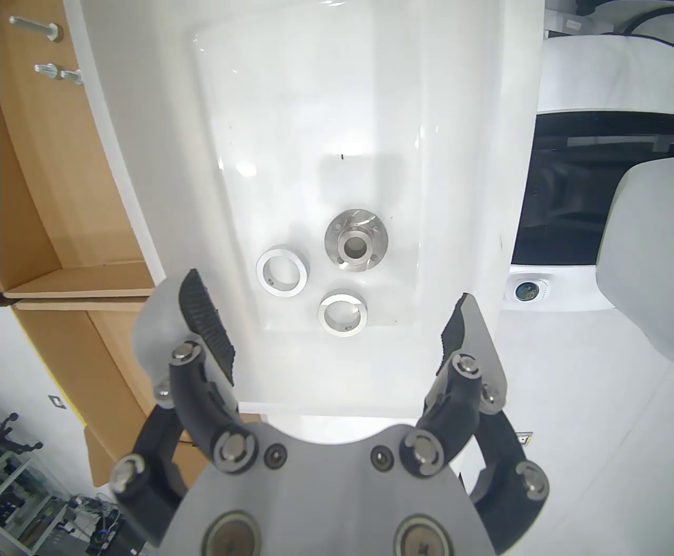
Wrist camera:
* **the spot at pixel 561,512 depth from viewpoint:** 1555 mm
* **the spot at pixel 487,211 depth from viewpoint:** 208 mm
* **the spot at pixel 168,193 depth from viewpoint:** 162 mm
